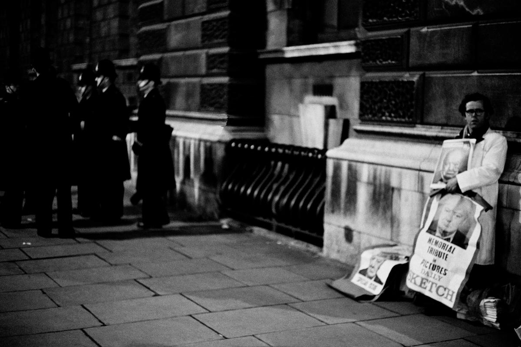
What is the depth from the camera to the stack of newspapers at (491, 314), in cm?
498.4
